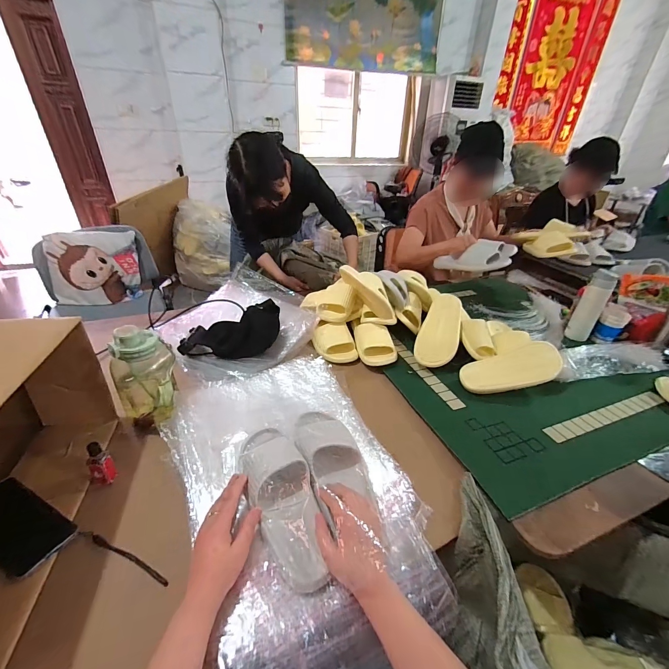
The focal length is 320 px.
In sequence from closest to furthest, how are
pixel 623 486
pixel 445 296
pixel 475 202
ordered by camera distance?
pixel 623 486
pixel 445 296
pixel 475 202

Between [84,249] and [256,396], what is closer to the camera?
[256,396]

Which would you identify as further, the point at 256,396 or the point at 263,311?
the point at 263,311

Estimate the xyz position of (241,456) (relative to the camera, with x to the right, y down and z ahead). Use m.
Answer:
(-0.162, 0.212, 0.553)

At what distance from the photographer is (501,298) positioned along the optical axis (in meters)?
1.314

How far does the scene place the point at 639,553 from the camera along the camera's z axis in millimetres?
580

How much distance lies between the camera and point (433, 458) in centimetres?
63.8

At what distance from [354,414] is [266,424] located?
183mm

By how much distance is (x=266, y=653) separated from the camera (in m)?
0.381

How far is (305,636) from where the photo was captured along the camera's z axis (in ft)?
1.295

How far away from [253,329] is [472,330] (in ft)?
2.027

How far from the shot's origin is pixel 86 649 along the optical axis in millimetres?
396

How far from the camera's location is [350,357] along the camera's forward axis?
0.884m

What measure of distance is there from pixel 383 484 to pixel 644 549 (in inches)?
19.56

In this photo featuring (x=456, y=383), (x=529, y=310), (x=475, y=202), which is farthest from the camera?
(x=475, y=202)

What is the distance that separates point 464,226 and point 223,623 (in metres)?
1.510

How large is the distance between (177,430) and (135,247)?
4.373 ft

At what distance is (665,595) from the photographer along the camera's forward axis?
54.2 centimetres

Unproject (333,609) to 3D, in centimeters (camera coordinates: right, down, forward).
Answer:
(-0.1, 36.2, 42.0)

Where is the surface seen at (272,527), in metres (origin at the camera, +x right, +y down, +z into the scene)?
(-0.092, 0.284, 0.469)

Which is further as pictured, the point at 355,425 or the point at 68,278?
the point at 68,278

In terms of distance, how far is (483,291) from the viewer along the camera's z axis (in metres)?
1.373

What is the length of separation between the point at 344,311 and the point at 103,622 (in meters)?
0.765
